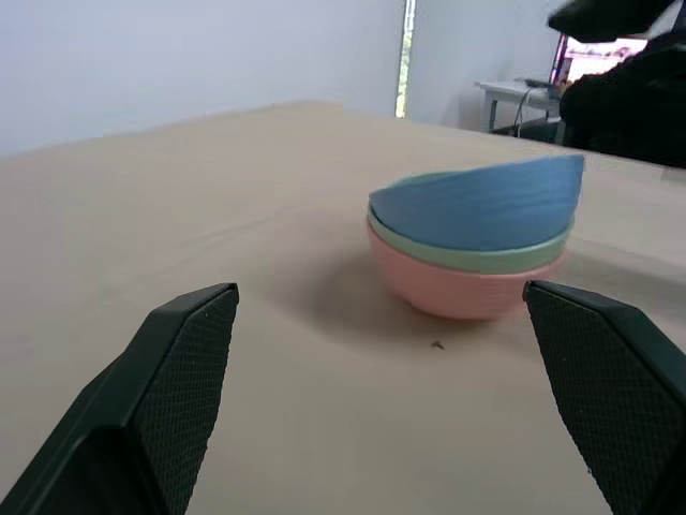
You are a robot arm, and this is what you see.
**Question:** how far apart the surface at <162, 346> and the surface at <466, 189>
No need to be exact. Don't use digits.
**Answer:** nineteen centimetres

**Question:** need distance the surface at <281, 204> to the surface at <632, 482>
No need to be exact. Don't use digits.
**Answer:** forty-four centimetres

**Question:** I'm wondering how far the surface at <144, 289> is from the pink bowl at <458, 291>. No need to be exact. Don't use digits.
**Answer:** twenty-three centimetres

